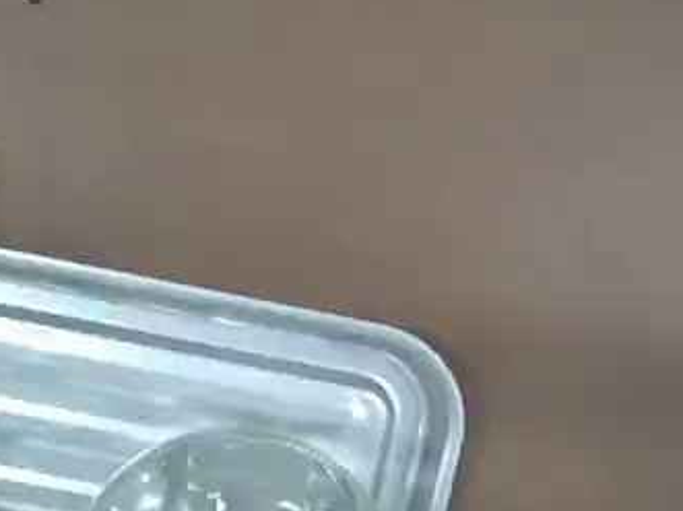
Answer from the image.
Prompt: Is the distance from the camera to the spot at pixel (646, 270) greater than the distance to the spot at pixel (221, 450)? Format: JSON
Response: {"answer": true}

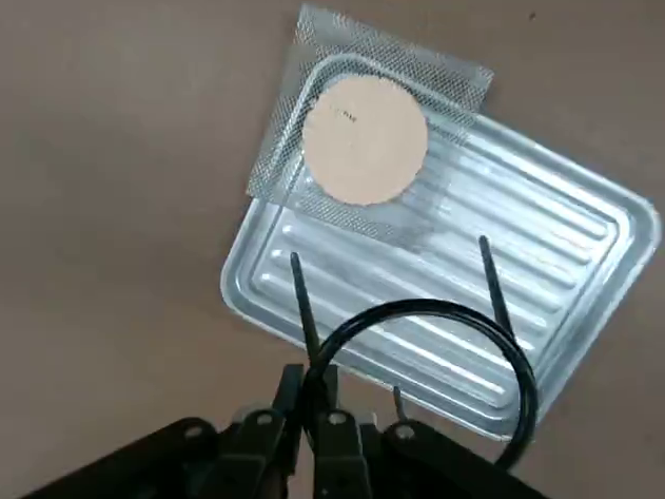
Prompt: Is the distance from the camera to the spot at pixel (419, 116) greater than the distance to the spot at pixel (292, 462)? Format: JSON
Response: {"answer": true}

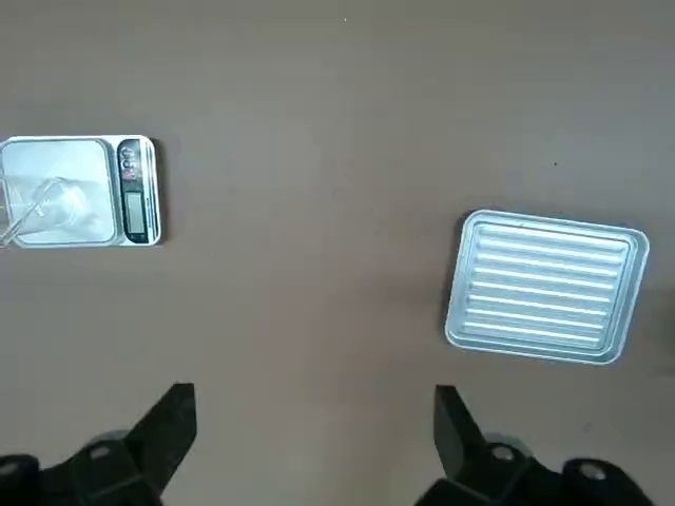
Prompt: Is the distance from the camera to the spot at pixel (473, 157) greater than the distance to the spot at pixel (444, 440)? Format: JSON
Response: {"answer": true}

